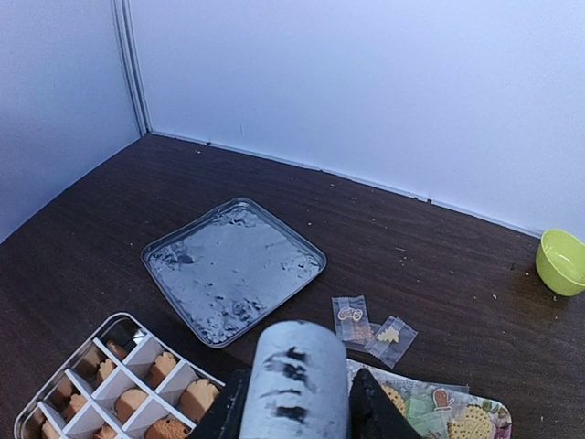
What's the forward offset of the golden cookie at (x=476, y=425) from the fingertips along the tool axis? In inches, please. 2.1
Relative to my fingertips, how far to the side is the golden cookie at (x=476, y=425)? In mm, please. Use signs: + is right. 168
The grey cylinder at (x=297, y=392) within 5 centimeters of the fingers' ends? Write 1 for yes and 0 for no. 1
